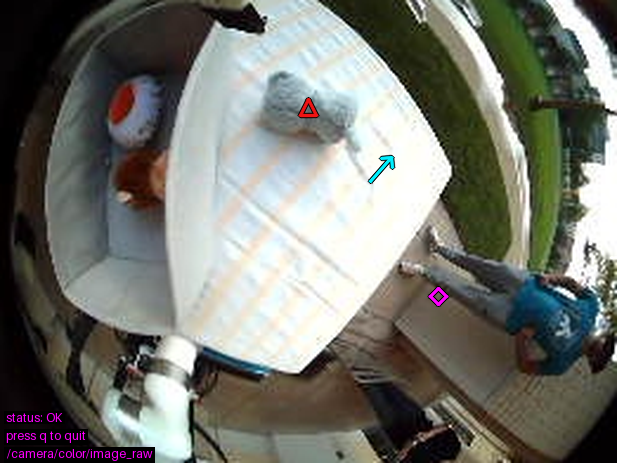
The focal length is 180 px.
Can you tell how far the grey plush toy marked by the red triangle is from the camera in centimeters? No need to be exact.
approx. 20 cm

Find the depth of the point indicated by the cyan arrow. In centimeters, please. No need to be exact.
approx. 32 cm

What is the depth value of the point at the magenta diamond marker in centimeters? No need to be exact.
approx. 135 cm

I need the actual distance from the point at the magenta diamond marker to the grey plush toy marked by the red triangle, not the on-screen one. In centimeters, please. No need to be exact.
approx. 184 cm

